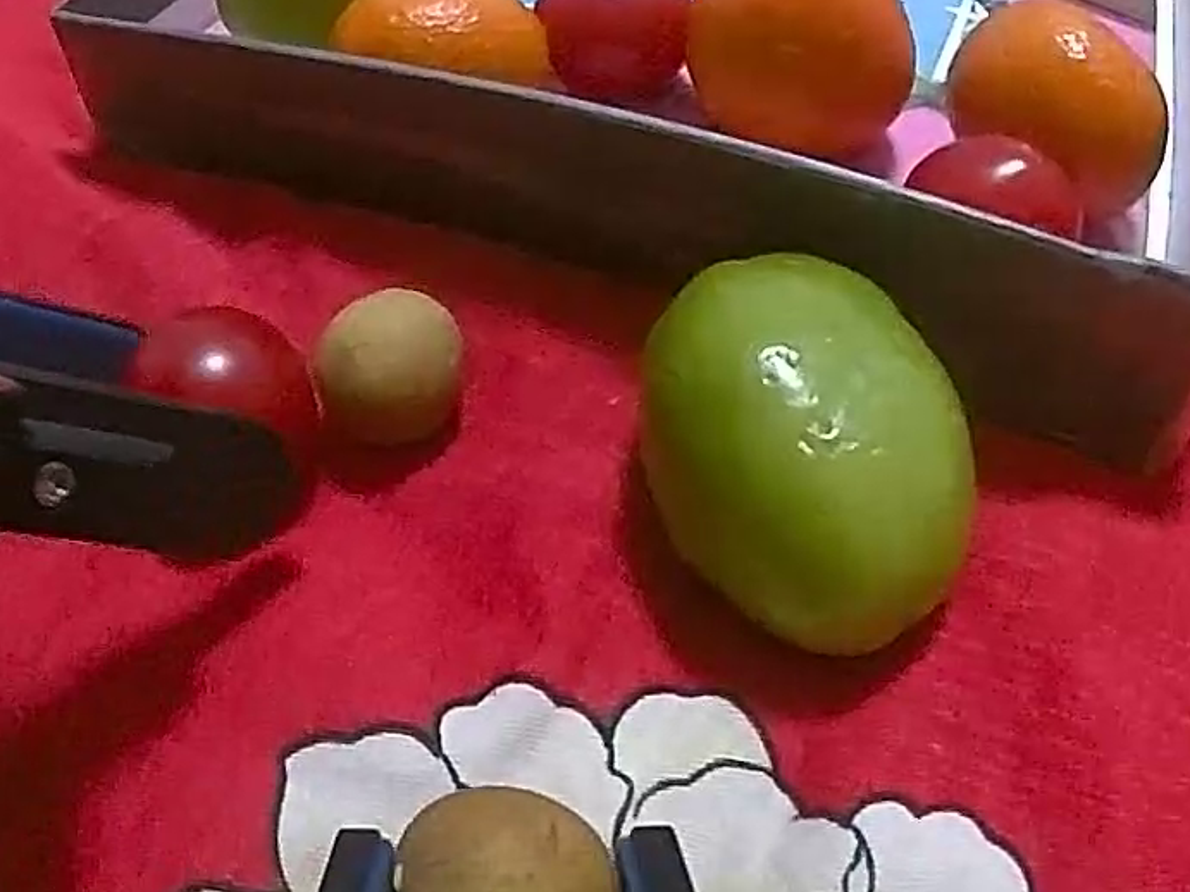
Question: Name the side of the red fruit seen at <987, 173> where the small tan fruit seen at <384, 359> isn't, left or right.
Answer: right

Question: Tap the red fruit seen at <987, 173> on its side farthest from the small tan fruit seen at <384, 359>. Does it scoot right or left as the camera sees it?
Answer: left

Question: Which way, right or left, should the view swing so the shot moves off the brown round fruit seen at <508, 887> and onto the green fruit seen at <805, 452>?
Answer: right

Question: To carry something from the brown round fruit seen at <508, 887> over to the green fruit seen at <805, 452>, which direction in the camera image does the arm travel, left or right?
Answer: right

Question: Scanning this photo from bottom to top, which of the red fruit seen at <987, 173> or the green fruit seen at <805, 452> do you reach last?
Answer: the red fruit

